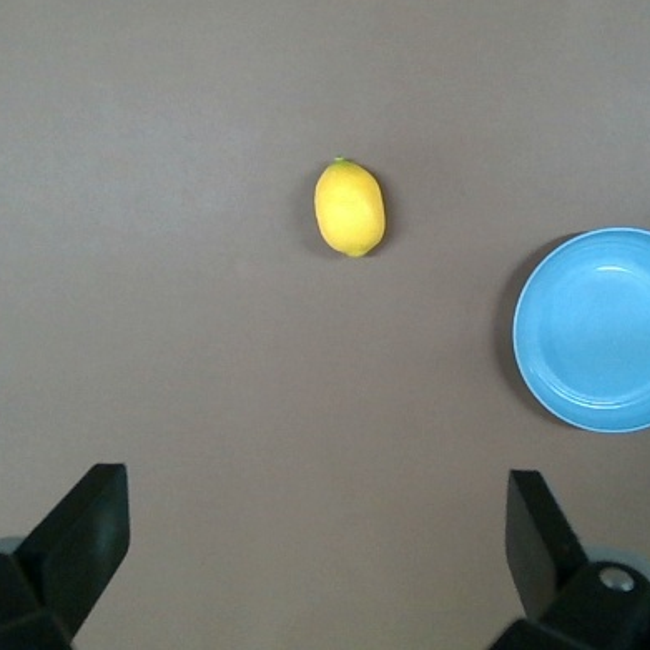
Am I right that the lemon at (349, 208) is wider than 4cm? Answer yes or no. Yes
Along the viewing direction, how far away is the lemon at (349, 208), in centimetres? 57.0cm
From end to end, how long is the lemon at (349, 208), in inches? 3.5in
